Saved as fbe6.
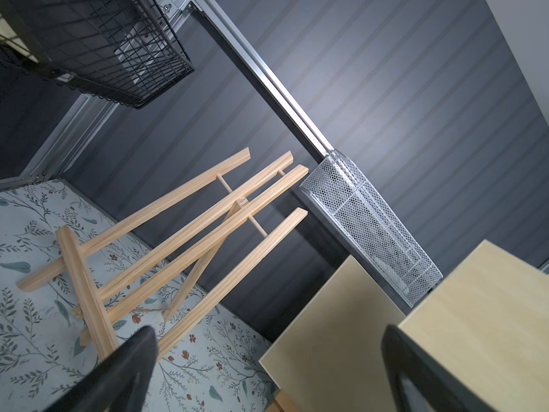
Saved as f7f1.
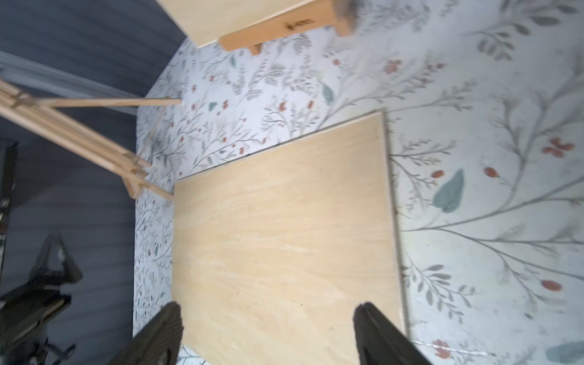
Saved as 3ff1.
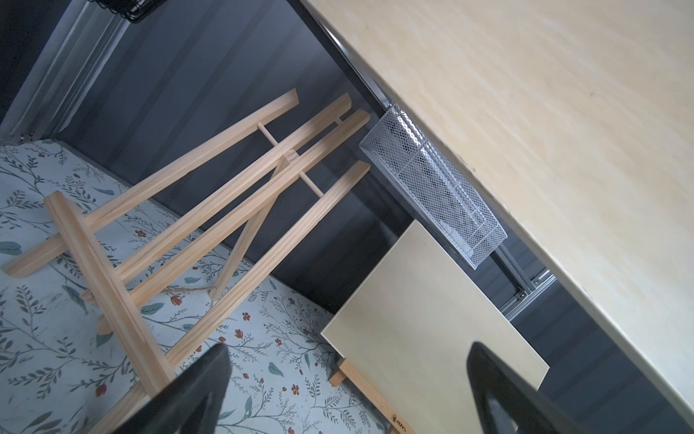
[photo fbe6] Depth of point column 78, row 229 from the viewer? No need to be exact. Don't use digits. Forty-two centimetres.
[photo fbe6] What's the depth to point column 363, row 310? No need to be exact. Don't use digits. Fifty-two centimetres.
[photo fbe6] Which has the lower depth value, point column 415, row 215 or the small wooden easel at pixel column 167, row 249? The small wooden easel at pixel column 167, row 249.
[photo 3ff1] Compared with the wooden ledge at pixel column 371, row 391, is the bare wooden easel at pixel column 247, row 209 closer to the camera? Yes.
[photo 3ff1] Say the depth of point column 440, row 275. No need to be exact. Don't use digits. Fifty-three centimetres.
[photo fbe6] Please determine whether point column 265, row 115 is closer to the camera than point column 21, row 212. No.
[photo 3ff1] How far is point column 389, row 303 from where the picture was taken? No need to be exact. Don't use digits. Fifty centimetres.
